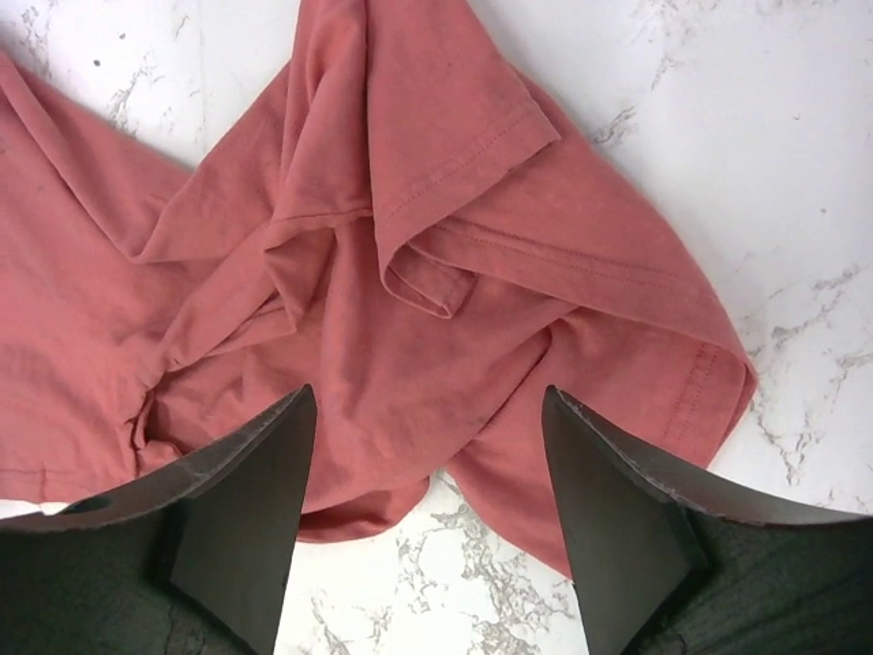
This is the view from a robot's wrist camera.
What forward distance along the approach axis separates the fingertips from the pink cloth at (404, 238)?
A: 4.4 cm B: 8.9 cm
B

With a tolerance of 3.9 cm, is the gripper pointed at the pink cloth?
A: Yes B: No
A

